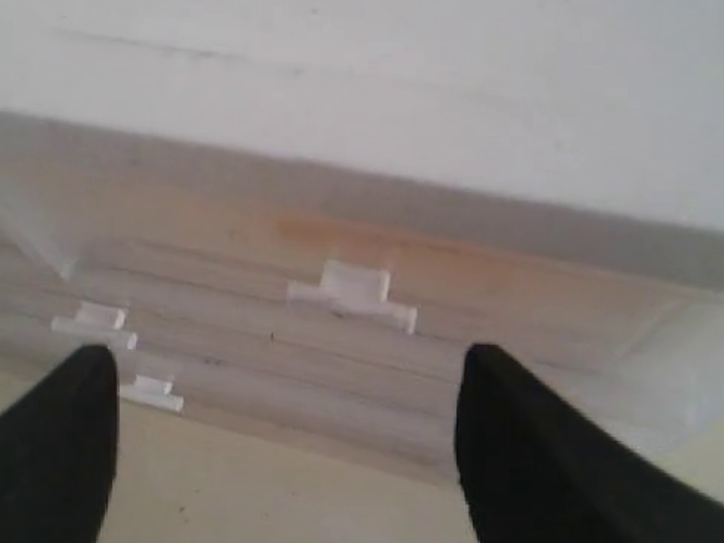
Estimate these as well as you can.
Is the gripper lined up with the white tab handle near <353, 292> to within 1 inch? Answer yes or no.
Yes.
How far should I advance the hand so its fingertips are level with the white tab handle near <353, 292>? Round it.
4 centimetres more.
